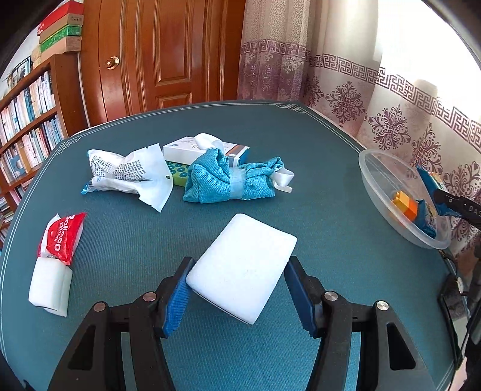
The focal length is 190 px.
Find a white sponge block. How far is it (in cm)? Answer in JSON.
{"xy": [237, 273], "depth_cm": 9.7}
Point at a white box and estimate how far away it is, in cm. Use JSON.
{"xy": [184, 151], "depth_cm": 20.8}
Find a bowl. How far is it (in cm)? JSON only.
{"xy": [386, 175], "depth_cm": 28.3}
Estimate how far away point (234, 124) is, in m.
0.34
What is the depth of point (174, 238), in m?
0.17
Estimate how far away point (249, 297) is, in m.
0.09
